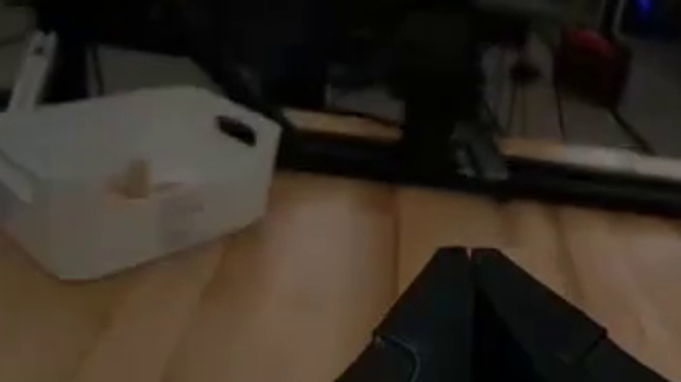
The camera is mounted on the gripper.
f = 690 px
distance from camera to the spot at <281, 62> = 12 in
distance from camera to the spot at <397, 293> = 20 in
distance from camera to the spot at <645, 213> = 27 in
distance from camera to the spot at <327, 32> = 12 in
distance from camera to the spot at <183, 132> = 25 in
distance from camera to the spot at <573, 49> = 147 in
